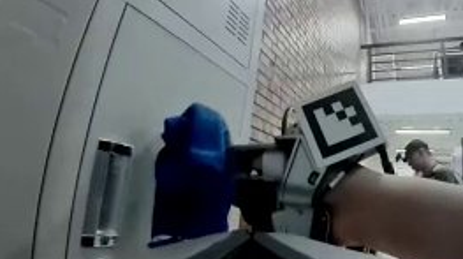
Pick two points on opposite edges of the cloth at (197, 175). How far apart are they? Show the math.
True size ≈ 7.9 cm
Endpoints: (154, 173), (234, 178)
Size in pixels = sqrt((234 - 154)^2 + (178 - 173)^2) = 80 px
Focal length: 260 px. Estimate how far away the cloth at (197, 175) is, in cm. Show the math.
Distance from the camera = focal length * true size / size in pixels = 260 * 7.9 / 80 = 25.7 cm
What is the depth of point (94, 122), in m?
0.23
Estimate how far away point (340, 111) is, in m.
0.23
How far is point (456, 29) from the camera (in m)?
4.70
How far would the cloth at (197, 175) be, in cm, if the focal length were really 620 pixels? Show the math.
Distance from the camera = focal length * true size / size in pixels = 620 * 7.9 / 80 = 61.2 cm
